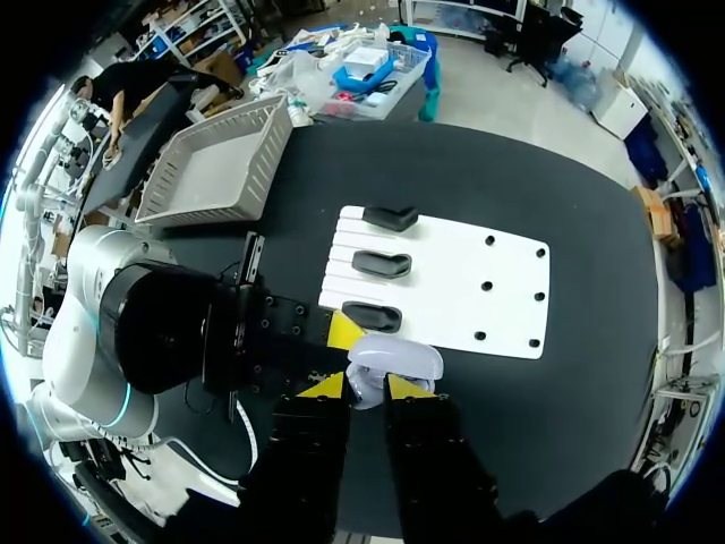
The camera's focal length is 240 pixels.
depth of pixel [521, 379]
=> 9.8 inches
How far from pixel [454, 93] is pixel [367, 299]?
=> 73.5 inches
Of pixel [259, 132] and pixel [367, 299], which has the smaller depth?
=> pixel [367, 299]
Which is farther away in this picture, pixel [454, 93] or pixel [346, 272]?
=> pixel [454, 93]
what is distance of pixel [333, 181] to the camera
=> 13.2 inches
Camera-to-pixel [237, 428] range?
=> 11.3 inches
Please determine how far apart pixel [346, 272] and pixel [237, 428] are.
=> 11.9 inches
